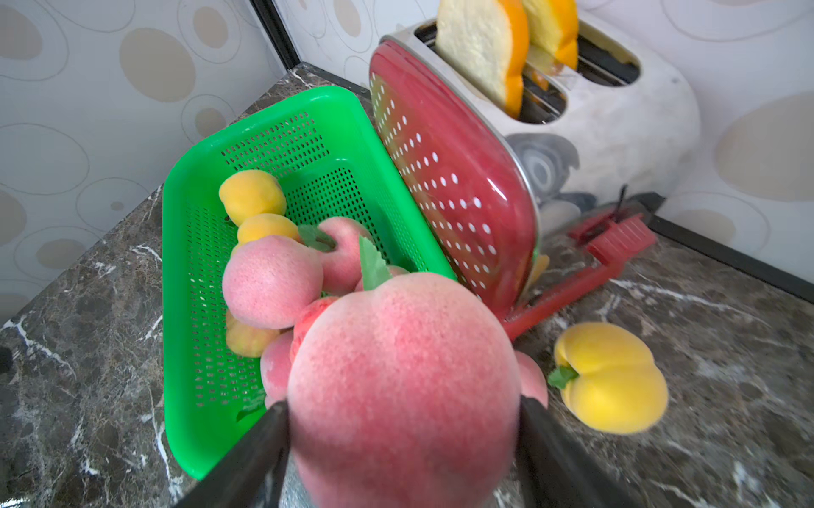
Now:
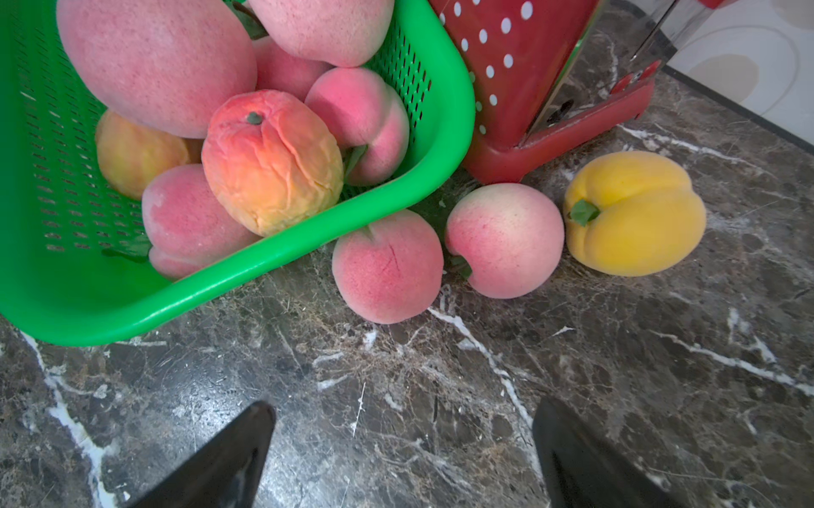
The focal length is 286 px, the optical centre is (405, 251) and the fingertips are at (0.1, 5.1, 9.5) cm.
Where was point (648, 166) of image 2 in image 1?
[607, 345]
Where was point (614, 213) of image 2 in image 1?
[586, 381]
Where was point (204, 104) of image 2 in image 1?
[291, 307]
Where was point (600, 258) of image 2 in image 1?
[582, 416]
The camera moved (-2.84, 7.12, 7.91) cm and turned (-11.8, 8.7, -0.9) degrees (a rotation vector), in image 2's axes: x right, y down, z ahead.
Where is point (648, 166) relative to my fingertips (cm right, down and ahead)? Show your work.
Same point in image 1: (607, 345)
Lens distortion: small, but non-square pixels can throw off triangulation
Depth by eye ~ 18.1 cm
Right of the camera ~ 15.4 cm
Down from the camera ~ -5.1 cm
Offset = (right, down, depth) - fingertips = (15.4, -5.1, 18.1) - (0.1, 5.1, 9.5) = (15.3, -10.2, 8.6) cm
Between the fingers? no
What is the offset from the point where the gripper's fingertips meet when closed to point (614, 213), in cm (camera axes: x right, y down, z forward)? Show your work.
Same point in image 1: (586, 381)
Lens distortion: small, but non-square pixels can throw off triangulation
Depth by eye ~ 18.3 cm
Right of the camera = (x - centre x) * depth / focal length = (614 - 405) * 18.3 / 286 = 13.4 cm
Down from the camera = (y - centre y) * depth / focal length = (213 - 251) * 18.3 / 286 = -2.4 cm
Offset = (right, down, depth) - fingertips = (13.4, -2.4, 18.3) - (0.1, 5.1, 9.5) = (13.3, -7.5, 8.8) cm
Between the fingers? no
